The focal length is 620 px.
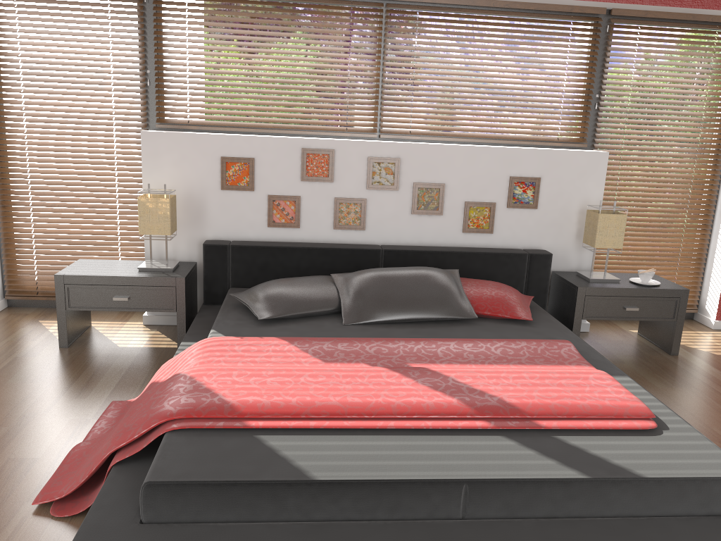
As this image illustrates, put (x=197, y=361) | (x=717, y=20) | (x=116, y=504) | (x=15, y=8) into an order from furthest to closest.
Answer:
(x=717, y=20) > (x=15, y=8) > (x=197, y=361) > (x=116, y=504)

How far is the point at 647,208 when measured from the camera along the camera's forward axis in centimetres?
439

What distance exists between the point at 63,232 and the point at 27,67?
103cm

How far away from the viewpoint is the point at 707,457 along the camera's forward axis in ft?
6.61

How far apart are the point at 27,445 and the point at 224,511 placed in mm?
1178

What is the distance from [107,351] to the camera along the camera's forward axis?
348 cm

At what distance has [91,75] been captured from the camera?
3.87 m

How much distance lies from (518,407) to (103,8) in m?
3.40

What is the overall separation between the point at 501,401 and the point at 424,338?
715 mm

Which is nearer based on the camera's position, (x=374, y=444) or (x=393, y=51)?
(x=374, y=444)

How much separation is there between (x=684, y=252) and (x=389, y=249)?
224cm

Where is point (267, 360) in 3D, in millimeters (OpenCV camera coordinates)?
(-382, 370, 2577)

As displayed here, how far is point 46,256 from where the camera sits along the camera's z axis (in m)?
4.10

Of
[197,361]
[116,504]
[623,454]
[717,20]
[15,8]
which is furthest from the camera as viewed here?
[717,20]

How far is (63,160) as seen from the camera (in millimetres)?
3970

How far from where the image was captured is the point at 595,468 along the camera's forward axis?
192 cm

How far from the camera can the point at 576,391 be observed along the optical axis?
2.36 metres

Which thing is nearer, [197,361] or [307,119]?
[197,361]

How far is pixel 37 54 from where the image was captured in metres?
3.81

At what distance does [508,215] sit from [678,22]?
5.65 ft

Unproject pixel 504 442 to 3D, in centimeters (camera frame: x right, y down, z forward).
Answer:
(47, 56, 205)

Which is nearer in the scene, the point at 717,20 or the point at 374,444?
the point at 374,444

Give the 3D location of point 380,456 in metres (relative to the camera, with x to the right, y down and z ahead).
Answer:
(0.06, 0.57, 1.93)
